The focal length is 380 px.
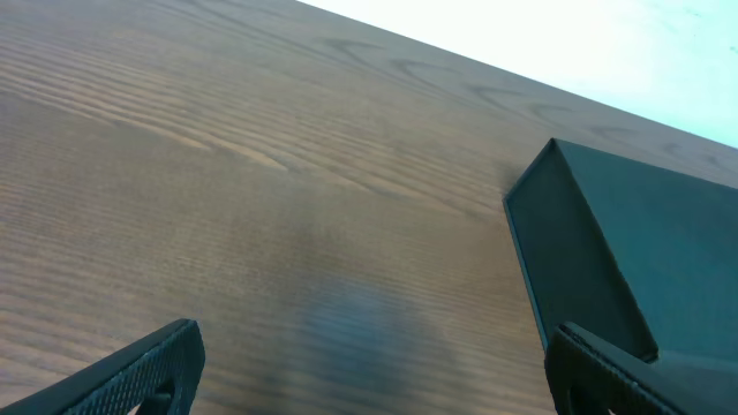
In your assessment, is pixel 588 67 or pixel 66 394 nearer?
pixel 66 394

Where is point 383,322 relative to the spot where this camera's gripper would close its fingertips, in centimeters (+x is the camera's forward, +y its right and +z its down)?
(15.0, 0.8, 4.1)

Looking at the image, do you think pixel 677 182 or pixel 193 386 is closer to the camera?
pixel 193 386

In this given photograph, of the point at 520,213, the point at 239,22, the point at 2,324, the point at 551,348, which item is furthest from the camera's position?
the point at 239,22

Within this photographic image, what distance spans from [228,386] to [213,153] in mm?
178

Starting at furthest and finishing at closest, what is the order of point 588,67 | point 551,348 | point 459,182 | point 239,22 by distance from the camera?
point 588,67
point 239,22
point 459,182
point 551,348

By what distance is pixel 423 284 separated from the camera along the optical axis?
0.274 metres

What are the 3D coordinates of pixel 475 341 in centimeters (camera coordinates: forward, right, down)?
(25.5, 7.1, 9.1)

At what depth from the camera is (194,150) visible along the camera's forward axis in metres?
0.294

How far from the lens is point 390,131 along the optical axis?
1.274 ft

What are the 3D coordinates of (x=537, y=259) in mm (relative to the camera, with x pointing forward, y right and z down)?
(298, 132, 41)

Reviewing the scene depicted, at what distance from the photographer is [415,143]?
387 mm

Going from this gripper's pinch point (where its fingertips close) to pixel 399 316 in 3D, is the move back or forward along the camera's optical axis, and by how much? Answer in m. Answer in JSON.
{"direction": "forward", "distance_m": 0.156}

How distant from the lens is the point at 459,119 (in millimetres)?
446

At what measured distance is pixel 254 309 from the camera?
22.6 centimetres

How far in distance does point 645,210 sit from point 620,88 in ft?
1.485

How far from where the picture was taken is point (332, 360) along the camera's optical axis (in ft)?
0.721

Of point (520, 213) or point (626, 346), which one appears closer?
point (626, 346)

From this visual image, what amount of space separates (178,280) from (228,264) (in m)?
0.030

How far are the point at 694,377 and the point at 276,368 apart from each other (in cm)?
23.0

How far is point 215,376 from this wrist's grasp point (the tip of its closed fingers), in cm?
14.1

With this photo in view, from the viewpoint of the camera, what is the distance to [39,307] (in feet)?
0.635

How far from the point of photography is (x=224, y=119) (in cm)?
32.6

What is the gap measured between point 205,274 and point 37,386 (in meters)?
0.089

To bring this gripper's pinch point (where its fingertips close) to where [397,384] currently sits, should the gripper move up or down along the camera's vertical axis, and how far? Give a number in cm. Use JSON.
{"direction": "down", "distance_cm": 7.1}

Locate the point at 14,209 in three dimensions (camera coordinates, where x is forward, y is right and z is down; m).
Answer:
(0.223, -0.215, 0.000)

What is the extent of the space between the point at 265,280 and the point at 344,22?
0.427 m
